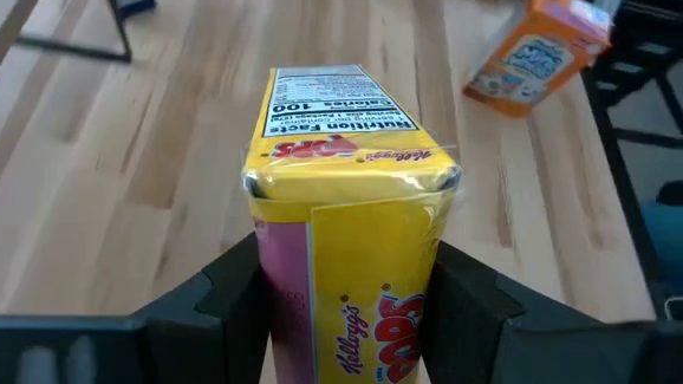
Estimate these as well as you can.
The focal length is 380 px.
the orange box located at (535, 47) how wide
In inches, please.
Somewhere near 3.1 inches.
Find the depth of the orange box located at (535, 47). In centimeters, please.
35.3 centimeters, roughly.
